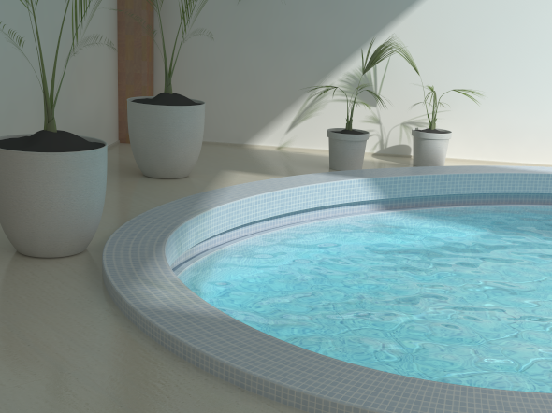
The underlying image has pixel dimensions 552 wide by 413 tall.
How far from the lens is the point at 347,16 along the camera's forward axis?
8.72 meters

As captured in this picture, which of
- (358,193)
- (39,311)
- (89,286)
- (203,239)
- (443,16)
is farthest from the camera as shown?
(443,16)

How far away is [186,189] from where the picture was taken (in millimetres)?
6894

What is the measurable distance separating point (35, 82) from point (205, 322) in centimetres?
345

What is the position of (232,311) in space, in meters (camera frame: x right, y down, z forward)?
(-0.26, 0.62, 4.90)

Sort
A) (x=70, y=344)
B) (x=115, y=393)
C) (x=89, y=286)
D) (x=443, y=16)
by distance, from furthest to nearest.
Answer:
(x=443, y=16) > (x=89, y=286) > (x=70, y=344) > (x=115, y=393)

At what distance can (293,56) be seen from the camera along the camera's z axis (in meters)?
8.86

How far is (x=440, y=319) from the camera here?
194 inches

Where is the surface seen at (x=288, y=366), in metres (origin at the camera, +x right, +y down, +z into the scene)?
(0.05, 0.66, 3.36)

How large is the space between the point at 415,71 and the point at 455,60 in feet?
1.40

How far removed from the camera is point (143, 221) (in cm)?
550

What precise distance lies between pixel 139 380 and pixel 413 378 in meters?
1.11

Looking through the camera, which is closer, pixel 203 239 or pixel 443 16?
pixel 203 239

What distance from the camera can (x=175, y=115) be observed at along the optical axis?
22.9 ft

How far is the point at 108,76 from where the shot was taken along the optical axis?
333 inches

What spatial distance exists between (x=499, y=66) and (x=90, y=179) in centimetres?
531

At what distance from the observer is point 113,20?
27.9ft

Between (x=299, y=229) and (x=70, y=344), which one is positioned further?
(x=299, y=229)

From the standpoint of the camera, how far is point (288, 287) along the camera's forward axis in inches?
212

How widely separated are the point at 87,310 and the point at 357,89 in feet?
15.2

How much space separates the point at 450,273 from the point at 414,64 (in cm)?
354

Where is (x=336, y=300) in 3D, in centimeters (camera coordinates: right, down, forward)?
(38, 59, 517)

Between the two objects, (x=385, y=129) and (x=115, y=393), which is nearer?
(x=115, y=393)
